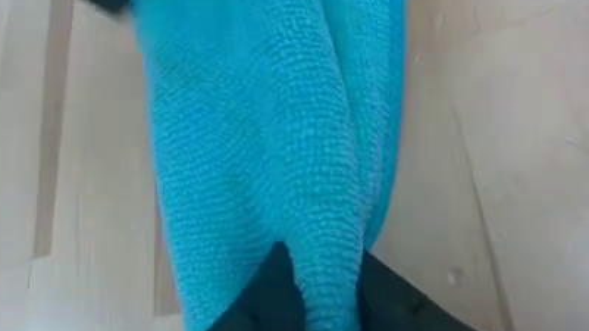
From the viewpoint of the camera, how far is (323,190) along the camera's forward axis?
0.094 meters

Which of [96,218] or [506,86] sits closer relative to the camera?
[506,86]

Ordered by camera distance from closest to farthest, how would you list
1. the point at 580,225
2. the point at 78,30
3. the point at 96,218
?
the point at 580,225
the point at 96,218
the point at 78,30

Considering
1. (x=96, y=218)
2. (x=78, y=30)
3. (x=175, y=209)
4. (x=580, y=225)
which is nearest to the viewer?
(x=580, y=225)

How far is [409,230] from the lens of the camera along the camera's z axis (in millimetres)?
102

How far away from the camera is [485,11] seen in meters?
0.110

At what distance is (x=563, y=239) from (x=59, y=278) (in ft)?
0.417

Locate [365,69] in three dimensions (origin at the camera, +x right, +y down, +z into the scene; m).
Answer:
(0.016, -0.022, 0.112)

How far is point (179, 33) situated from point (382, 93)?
54 millimetres

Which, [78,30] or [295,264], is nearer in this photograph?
[295,264]

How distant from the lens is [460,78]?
10.8cm

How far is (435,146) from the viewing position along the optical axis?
10.6 cm

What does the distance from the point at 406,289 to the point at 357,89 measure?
4.8 centimetres

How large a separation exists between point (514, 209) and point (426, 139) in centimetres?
2.4

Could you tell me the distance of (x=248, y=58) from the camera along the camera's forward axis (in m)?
0.113

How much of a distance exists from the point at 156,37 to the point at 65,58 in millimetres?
61

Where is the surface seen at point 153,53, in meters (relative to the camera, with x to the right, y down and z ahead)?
(-0.037, -0.029, 0.123)

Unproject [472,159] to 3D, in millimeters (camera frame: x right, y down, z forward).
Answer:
(36, -1, 101)

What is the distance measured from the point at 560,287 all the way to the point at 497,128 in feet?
0.109

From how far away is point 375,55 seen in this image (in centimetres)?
11.3

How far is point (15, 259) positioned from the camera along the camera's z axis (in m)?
0.144

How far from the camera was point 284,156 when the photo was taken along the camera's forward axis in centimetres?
9.9

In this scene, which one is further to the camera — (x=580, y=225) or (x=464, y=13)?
(x=464, y=13)
